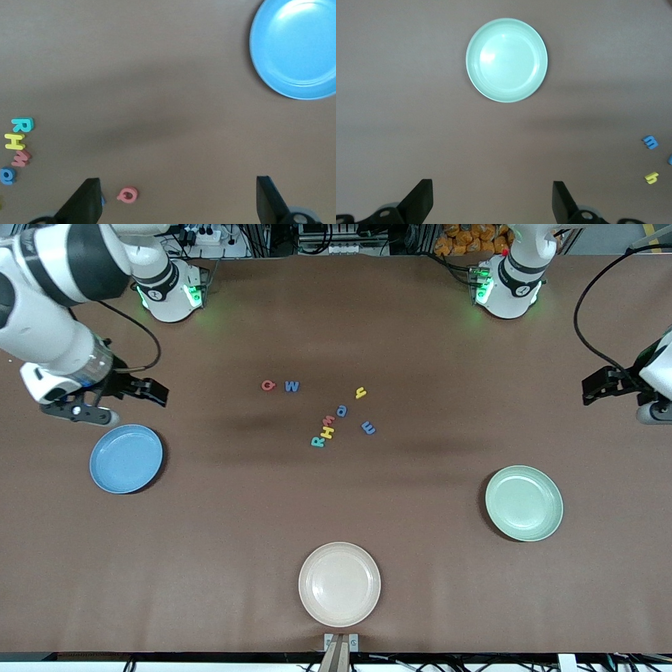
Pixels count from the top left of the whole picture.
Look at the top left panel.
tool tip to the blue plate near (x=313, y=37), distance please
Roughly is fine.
0.37 metres
